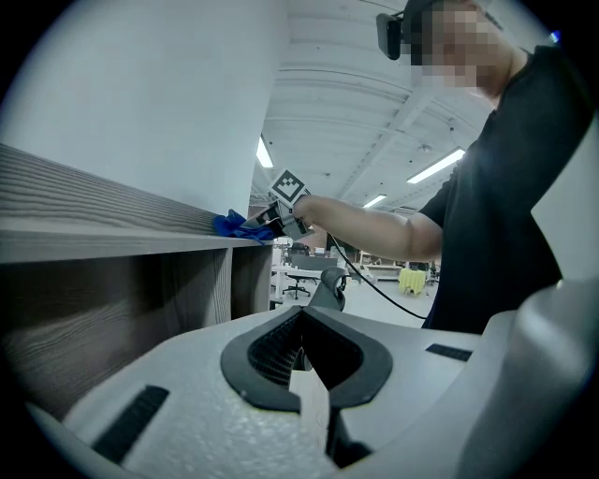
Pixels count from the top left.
(1) Which is further into the scene, the spot at pixel column 388, row 123 or the spot at pixel column 284, row 227? Return JSON.
Solution: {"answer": "spot at pixel column 388, row 123"}
(2) I'd like to know the distance between the spot at pixel column 419, row 287 and the spot at pixel column 176, row 198. Give it in feet. Roughly is fine. Return JSON.
Solution: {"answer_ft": 15}
(3) Range to the spot at pixel column 311, row 266 in feet? Roughly is fine. Return JSON.
Solution: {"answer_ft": 8}
(4) Identify the one closer to the camera: the spot at pixel column 176, row 198 or the spot at pixel column 388, row 291. Return JSON.
Solution: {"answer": "spot at pixel column 176, row 198"}
